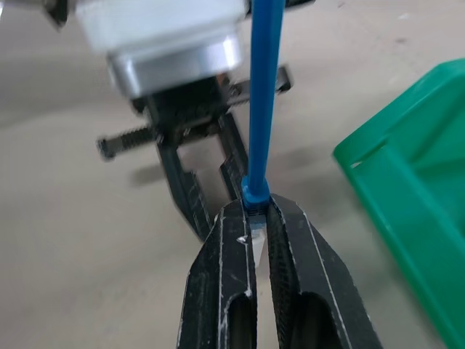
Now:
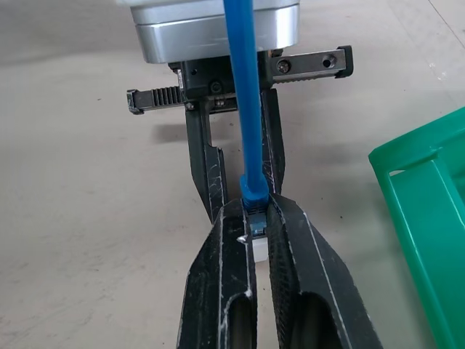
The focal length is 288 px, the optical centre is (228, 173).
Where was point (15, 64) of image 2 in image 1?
out of view
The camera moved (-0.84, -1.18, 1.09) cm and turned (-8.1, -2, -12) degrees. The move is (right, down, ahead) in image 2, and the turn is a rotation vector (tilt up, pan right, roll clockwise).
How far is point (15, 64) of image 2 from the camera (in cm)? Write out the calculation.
Match in image 1: out of view, so can't triangulate
Estimated depth: about 19.2 cm
